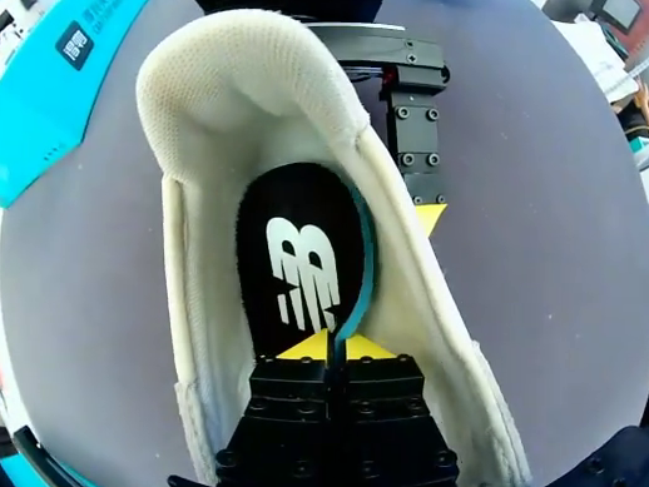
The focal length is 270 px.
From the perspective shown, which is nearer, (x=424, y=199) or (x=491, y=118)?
(x=424, y=199)

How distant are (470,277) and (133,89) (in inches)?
13.04

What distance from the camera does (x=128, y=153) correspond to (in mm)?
167

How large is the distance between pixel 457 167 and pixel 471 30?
17.5 cm

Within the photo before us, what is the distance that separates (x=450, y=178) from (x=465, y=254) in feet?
0.159

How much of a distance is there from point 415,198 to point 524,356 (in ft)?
0.457

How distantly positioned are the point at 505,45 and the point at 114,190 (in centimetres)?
39.0

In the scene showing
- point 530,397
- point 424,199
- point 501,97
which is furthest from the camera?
point 501,97

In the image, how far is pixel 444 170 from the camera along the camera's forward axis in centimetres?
15.0

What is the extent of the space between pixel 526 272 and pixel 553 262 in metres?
0.029

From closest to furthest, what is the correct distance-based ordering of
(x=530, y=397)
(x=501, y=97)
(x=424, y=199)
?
(x=424, y=199), (x=530, y=397), (x=501, y=97)

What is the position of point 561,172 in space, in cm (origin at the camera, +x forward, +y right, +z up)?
(14.4, 19.2, 5.5)

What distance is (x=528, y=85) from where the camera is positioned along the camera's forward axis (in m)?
0.157

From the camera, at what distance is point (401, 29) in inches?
3.08

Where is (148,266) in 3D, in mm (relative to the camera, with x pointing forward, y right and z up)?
(152, -120, -17)

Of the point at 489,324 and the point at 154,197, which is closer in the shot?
the point at 489,324

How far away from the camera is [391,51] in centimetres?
8.0

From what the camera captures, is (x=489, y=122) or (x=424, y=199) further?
(x=489, y=122)

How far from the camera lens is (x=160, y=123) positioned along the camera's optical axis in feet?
0.163

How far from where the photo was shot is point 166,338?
14.4 cm

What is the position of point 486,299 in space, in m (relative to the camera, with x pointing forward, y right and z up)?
(0.137, 0.097, -0.036)

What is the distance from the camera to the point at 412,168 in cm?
10.0

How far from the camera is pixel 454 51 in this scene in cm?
16.4
